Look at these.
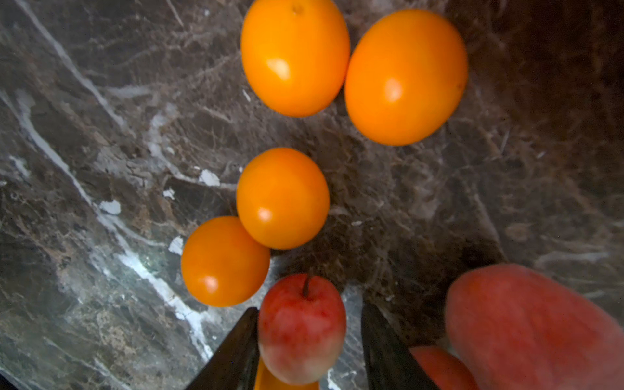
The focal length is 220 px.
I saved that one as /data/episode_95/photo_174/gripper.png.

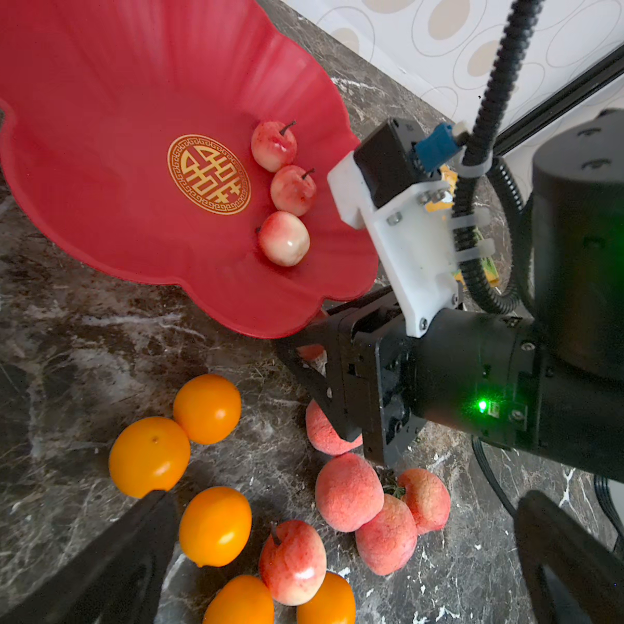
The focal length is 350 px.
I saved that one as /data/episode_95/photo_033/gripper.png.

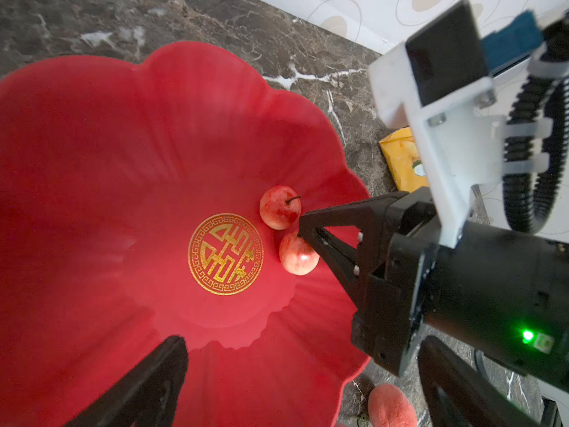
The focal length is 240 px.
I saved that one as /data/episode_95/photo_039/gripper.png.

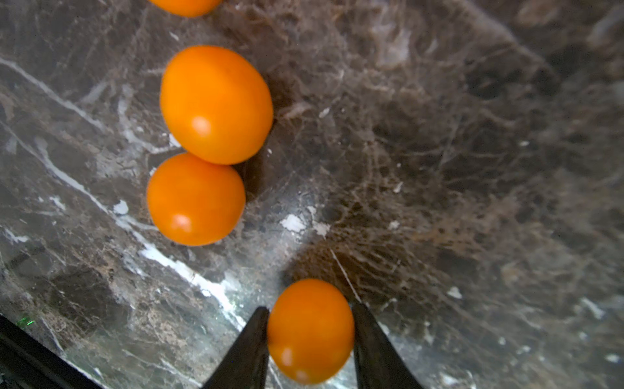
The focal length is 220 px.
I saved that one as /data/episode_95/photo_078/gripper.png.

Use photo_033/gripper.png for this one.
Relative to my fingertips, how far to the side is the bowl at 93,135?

left 14 centimetres

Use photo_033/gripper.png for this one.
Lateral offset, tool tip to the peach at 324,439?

left 1 centimetre

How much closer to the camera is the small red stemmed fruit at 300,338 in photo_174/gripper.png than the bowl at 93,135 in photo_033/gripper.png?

12 centimetres

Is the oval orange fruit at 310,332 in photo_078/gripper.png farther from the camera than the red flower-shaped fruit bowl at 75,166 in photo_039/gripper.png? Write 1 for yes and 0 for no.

0

